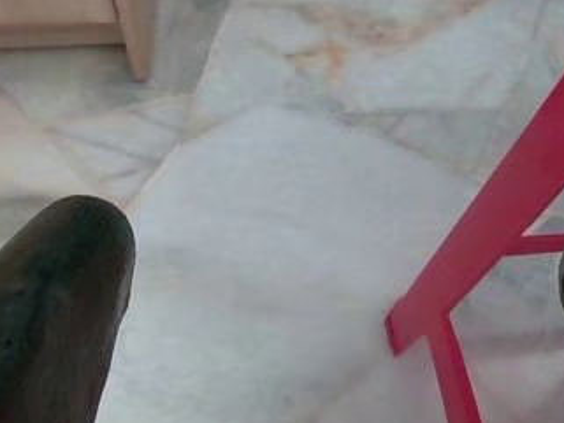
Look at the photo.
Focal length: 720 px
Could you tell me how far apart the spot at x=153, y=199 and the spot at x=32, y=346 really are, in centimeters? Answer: 68.3
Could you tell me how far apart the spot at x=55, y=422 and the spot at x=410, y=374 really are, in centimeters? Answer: 59.9
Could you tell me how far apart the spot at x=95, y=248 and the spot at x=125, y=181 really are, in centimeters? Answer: 68.1
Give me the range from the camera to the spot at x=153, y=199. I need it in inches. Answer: 29.2
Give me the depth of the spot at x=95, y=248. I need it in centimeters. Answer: 8.8
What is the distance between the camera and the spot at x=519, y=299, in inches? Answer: 26.8
